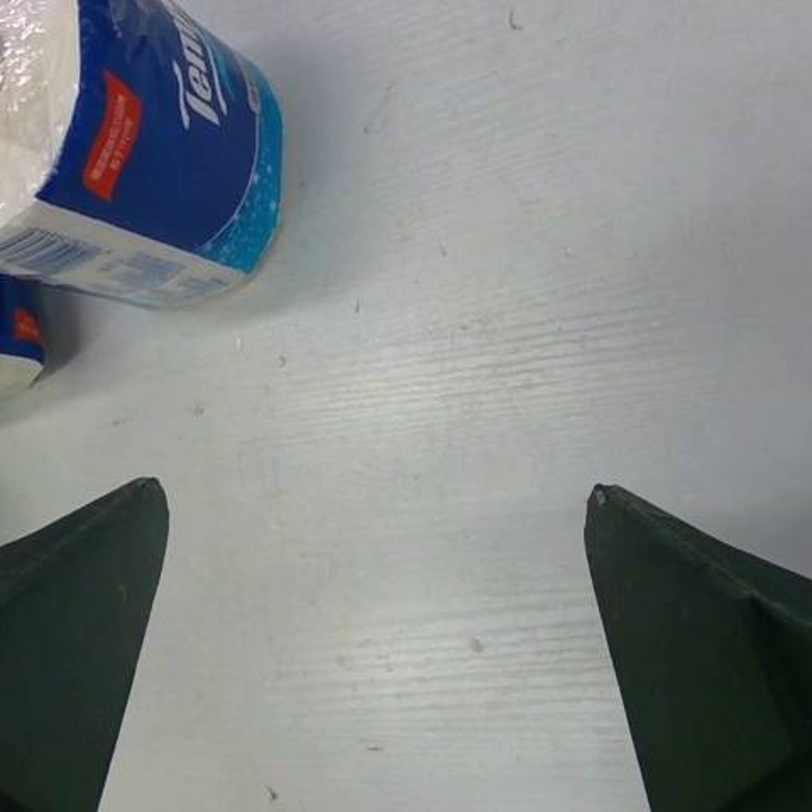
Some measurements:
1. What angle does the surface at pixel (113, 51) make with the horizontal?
approximately 82°
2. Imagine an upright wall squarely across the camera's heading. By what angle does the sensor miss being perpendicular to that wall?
approximately 21°
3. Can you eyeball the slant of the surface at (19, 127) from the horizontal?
approximately 1°
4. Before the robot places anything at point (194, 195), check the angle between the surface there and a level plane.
approximately 88°
